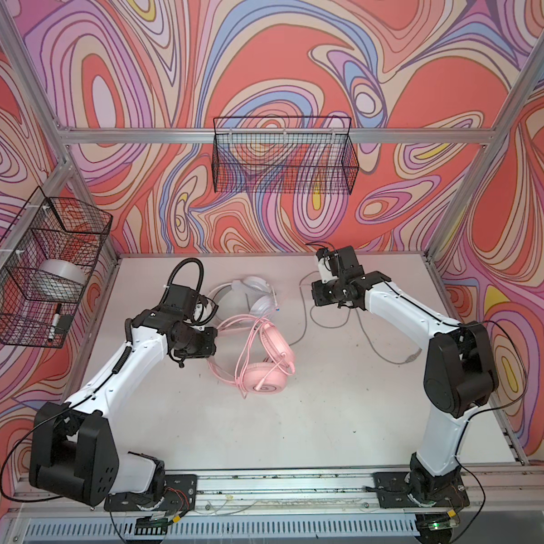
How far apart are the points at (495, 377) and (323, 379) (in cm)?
46.3
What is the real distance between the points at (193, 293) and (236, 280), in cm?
39.0
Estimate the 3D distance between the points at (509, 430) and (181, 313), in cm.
91.6
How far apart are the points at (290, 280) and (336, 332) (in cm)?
24.6
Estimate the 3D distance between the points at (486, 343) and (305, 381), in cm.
49.5
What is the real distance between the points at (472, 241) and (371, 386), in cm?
58.2
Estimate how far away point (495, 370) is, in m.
0.523
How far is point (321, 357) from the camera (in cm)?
97.8
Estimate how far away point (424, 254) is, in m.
1.288
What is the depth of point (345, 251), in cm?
74.8
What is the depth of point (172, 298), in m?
0.677
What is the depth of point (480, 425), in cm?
84.6
